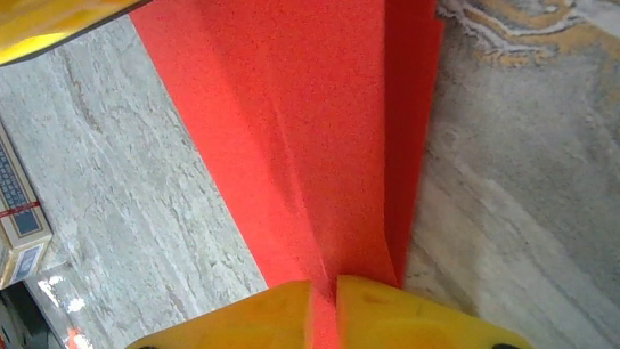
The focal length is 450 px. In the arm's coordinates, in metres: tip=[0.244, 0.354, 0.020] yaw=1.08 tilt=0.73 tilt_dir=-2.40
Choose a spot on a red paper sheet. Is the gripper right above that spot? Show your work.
Red paper sheet: at (293, 50)
Spot straight below the gripper: (326, 299)
Gap right in the image ~ 0.001 m
Gap up in the image ~ 0.053 m
Image right, in the arm's axes = (cos(yaw), sin(yaw)) = (cos(1.08), sin(1.08)) = (0.471, 0.882)
Image up, in the arm's axes = (-sin(yaw), cos(yaw)) = (-0.882, 0.471)
Move = gap right * image right + gap up * image up = 0.001 * (0.471, 0.882) + 0.053 * (-0.882, 0.471) = (-0.046, 0.026) m
Goal = tip + move = (0.244, 0.354) + (-0.046, 0.026) = (0.198, 0.380) m
Length of the move = sqrt((-0.046)**2 + 0.026**2) = 0.053 m
Lined up (within 0.02 m)? 0.053 >= 0.02, so no
